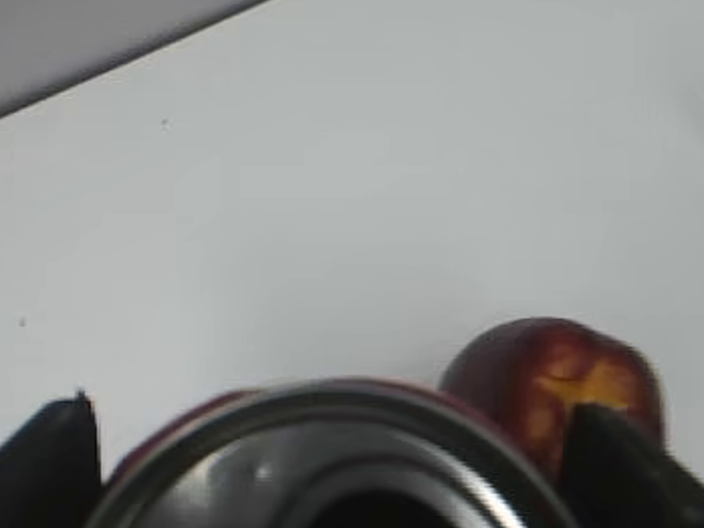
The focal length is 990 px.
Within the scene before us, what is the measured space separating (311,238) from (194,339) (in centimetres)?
5.6

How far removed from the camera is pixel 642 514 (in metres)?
0.096

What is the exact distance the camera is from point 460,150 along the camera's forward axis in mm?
377

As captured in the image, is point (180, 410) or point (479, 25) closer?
point (180, 410)

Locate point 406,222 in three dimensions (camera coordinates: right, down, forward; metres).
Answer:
(0.020, -0.015, 0.368)

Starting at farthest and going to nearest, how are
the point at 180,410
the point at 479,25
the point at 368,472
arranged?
the point at 479,25 > the point at 180,410 > the point at 368,472

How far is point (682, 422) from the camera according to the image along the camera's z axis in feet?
1.178

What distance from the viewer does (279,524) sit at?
3.58 inches

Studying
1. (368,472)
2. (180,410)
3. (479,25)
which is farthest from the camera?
(479,25)

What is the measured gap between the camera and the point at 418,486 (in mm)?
92

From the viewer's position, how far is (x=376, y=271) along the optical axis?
0.362 m

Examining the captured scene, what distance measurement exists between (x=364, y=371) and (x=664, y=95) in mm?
161

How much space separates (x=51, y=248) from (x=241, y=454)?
0.920 feet

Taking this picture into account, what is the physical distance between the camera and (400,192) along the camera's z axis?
371mm

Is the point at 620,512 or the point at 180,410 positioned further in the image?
the point at 180,410

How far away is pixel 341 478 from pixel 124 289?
0.273 m

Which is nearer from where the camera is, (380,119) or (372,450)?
(372,450)

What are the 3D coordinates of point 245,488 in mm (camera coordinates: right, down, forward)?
(-10, 21, 92)

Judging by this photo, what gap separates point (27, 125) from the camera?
36.3 cm

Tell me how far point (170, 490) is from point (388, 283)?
0.272 m

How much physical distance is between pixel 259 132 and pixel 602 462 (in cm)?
28.2

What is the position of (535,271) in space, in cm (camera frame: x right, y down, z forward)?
(6.7, 0.2, 36.8)

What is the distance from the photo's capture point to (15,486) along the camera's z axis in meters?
0.095
